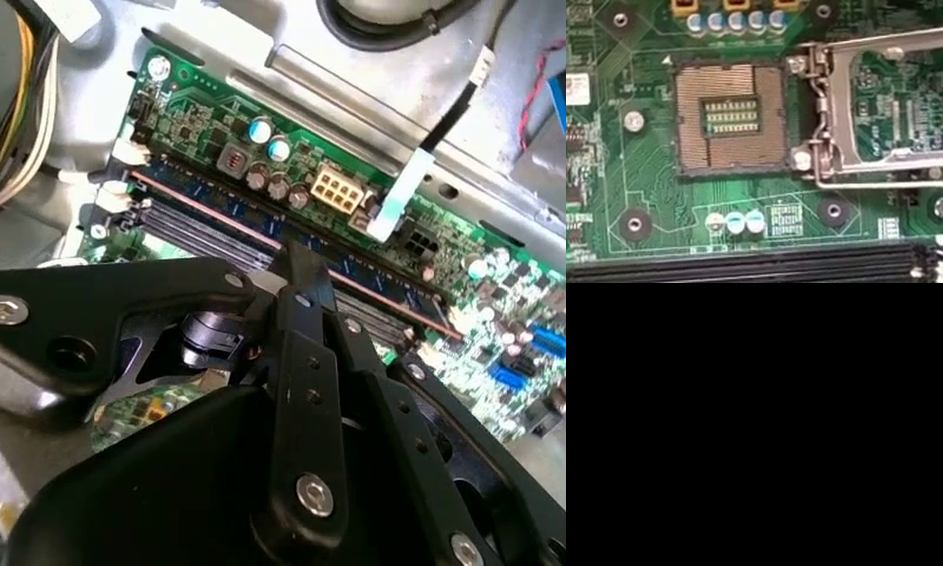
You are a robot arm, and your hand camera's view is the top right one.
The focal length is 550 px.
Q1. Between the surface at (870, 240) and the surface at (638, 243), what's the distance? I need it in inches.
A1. 3.5 in

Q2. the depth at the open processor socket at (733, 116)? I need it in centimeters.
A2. 20.4 cm

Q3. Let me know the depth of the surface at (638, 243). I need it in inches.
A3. 7.9 in

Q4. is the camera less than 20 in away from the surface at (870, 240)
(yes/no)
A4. Yes

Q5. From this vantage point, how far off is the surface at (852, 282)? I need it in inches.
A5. 7.9 in

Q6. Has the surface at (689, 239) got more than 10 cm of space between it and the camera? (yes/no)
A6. Yes

